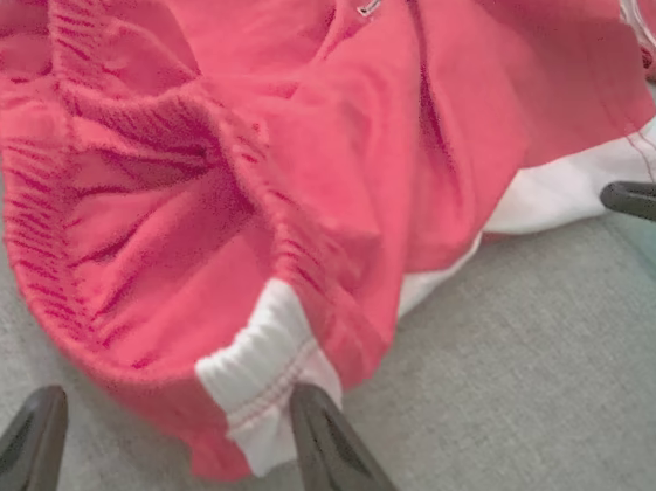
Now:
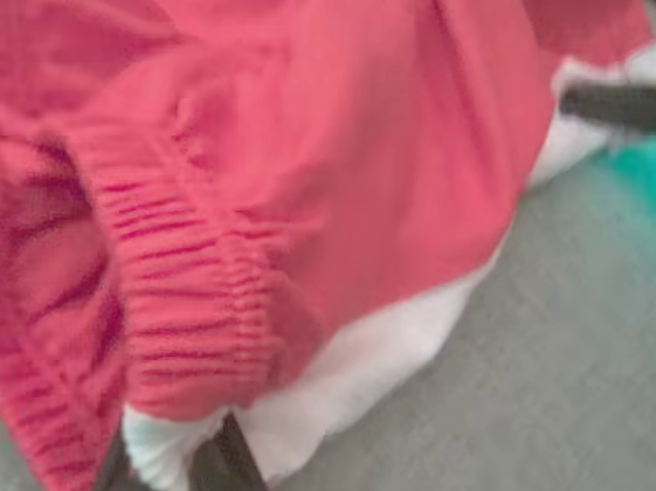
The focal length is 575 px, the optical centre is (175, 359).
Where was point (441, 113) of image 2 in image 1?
[440, 154]
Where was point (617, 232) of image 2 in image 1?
[605, 280]
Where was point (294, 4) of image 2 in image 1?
[323, 57]
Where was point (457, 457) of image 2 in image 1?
[430, 447]
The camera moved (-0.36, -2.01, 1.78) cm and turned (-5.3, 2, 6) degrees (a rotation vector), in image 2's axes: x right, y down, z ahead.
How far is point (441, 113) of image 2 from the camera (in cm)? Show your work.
Match in image 1: (440, 154)
Lens distortion: small
Corrected for the turn = (440, 154) rotated by (5.3, -2, -6) degrees = (400, 69)
Shift in y = 69 - 113 = -44 px
Pixels from centre = 69 - 359 = -290 px
Depth = (focal length * move down - pixels from centre * move ahead) / shift = (575 * (-2.01) - (-290) * 1.78) / (-44) = (-1155.75 - (-516.2)) / (-44) = -639.55 / (-44) = 14.5 cm
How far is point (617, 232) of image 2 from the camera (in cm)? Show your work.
Match in image 1: (605, 280)
Lens distortion: too large to triangulate
Depth by eye: about 18.1 cm
